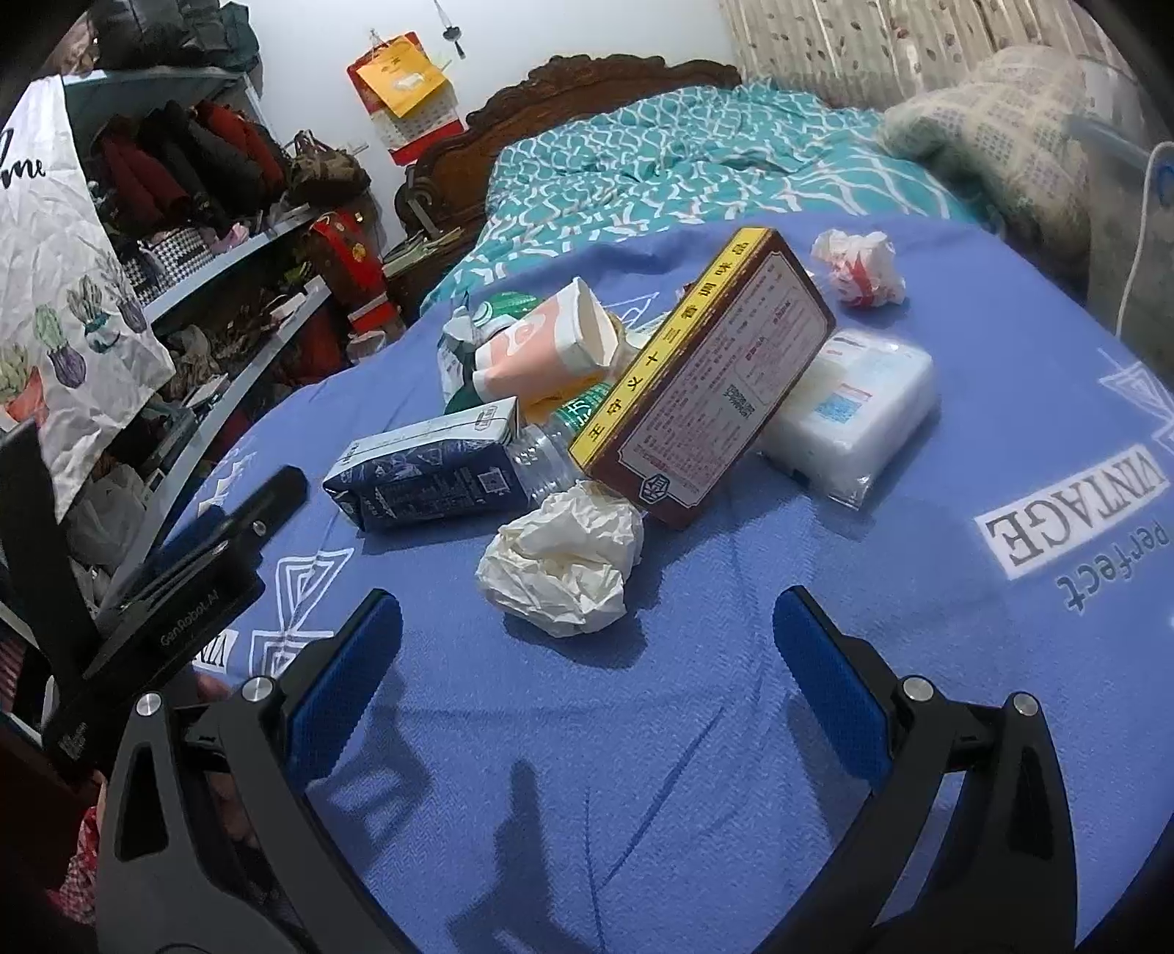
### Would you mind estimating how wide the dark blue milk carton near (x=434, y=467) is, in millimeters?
Probably around 56 millimeters.

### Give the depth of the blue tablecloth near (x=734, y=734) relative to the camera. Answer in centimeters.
About 13.0 centimeters.

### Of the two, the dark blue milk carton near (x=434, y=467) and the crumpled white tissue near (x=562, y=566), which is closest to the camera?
The crumpled white tissue is nearer.

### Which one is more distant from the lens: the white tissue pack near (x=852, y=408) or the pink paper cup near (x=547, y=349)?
The pink paper cup is further.

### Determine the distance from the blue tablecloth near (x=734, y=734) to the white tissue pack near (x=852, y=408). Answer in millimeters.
That's roughly 140 millimeters.

